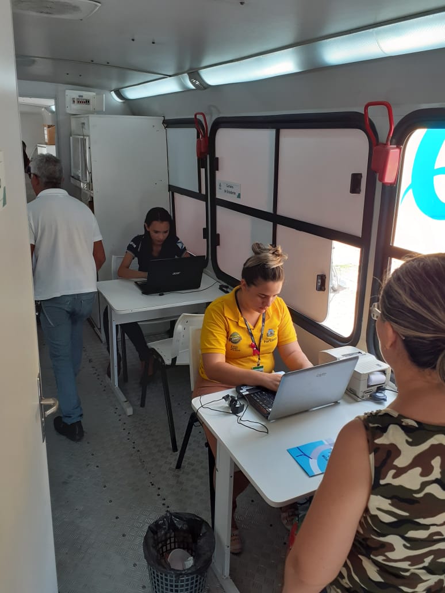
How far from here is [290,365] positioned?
2.67m

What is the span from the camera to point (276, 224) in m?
3.35

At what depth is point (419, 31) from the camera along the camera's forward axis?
173cm

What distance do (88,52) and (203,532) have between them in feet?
9.64

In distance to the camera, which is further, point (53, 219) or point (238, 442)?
point (53, 219)

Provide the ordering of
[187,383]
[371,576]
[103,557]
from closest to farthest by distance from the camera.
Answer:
1. [371,576]
2. [103,557]
3. [187,383]

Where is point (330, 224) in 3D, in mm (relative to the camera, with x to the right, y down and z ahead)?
(649, -432, 2791)

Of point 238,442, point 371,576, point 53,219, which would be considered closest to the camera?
point 371,576

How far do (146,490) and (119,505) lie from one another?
186 millimetres

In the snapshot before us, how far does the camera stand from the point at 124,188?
4707mm

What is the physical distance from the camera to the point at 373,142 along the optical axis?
2303mm

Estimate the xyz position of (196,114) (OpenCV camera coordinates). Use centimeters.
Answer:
(-22, -156, 401)

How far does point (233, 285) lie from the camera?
408 centimetres

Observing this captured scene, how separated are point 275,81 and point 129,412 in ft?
8.30

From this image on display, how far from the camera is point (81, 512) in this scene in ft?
8.58

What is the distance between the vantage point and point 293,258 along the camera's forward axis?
3.22 meters

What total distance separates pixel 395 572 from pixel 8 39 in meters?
1.70

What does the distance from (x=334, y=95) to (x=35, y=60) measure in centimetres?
246

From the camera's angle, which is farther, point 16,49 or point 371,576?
point 16,49

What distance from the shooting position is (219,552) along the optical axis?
7.31 feet

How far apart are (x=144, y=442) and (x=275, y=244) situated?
5.54 feet

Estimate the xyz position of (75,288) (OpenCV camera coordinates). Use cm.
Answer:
(-100, -6, 316)
